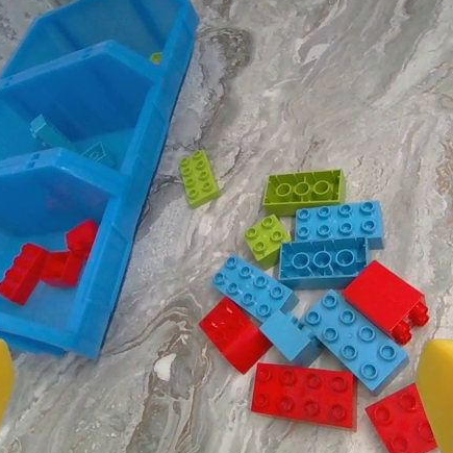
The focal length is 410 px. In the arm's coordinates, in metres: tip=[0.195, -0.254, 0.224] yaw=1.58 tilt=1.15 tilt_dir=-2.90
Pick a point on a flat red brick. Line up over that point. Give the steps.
Flat red brick: pixel (302, 394)
Going straight down, the gripper lands: below the image
Error right in the image ≈ -0.031 m
Error up in the image ≈ 0.035 m
Image right, in the arm's axes = (cos(yaw), sin(yaw)) = (cos(1.58), sin(1.58)) = (-0.009, 1.000)
Image up, in the arm's axes = (-sin(yaw), cos(yaw)) = (-1.000, -0.009)
Move = error right × image right + error up × image up = -0.031 × (-0.009, 1.000) + 0.035 × (-1.000, -0.009) = (-0.035, -0.031) m
Goal = tip + move = (0.195, -0.254) + (-0.035, -0.031) = (0.160, -0.285) m
Length of the move = √((-0.035)² + (-0.031)²) = 0.047 m
Lined up before the move (within 0.02 m)? 0.047 ≥ 0.02, so no
